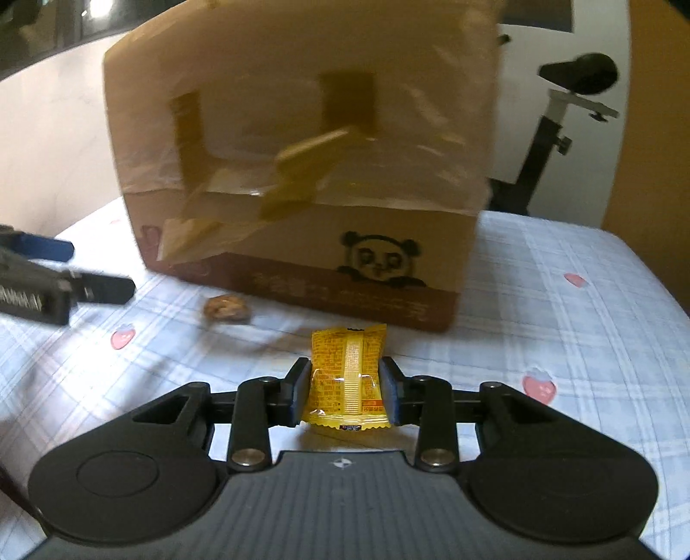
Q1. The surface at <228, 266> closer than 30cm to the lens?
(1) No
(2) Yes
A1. (2)

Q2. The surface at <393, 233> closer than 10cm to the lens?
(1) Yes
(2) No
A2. (2)

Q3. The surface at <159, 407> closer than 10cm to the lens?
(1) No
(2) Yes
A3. (2)

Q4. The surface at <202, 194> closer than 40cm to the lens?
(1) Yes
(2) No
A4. (1)

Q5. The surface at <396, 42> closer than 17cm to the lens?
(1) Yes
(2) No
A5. (1)

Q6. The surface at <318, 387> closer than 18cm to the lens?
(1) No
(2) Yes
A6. (2)

